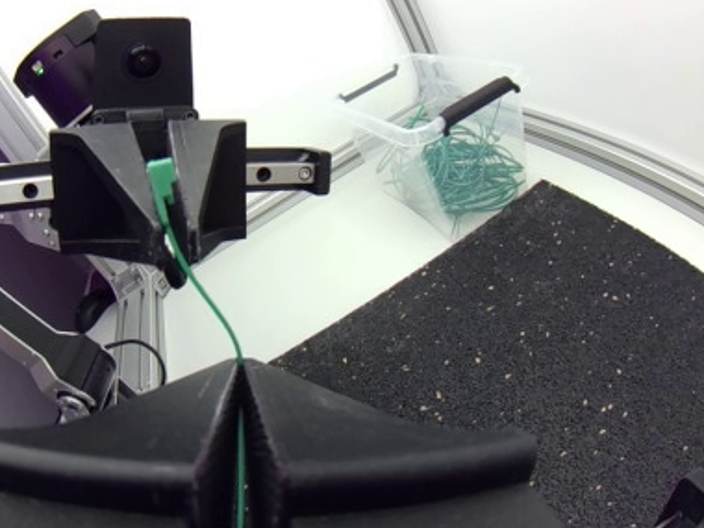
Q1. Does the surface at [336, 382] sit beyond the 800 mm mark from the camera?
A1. No.

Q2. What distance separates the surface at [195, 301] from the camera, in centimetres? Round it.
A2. 67 cm.

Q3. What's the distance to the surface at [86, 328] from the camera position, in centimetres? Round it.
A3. 75 cm.

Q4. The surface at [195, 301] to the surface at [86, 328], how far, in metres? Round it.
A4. 0.31 m.

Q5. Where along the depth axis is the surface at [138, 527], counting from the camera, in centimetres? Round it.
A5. 3 cm.

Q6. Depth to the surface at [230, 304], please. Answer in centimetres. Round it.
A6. 63 cm.

